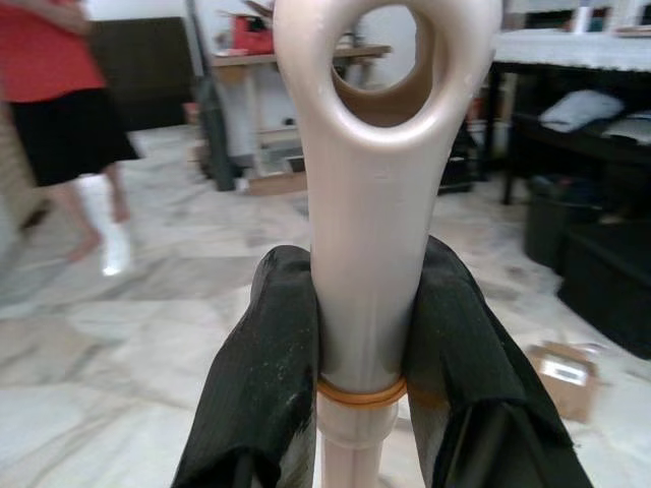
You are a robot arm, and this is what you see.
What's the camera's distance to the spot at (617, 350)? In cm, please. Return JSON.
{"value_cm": 109.4}
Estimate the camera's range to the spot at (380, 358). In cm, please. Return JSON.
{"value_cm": 8.3}
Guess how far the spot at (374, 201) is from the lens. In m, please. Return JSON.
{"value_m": 0.064}
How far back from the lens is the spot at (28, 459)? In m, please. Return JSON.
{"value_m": 0.942}
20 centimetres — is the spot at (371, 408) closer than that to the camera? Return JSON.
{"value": true}
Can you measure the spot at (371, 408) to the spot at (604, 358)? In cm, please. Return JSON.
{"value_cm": 123.7}
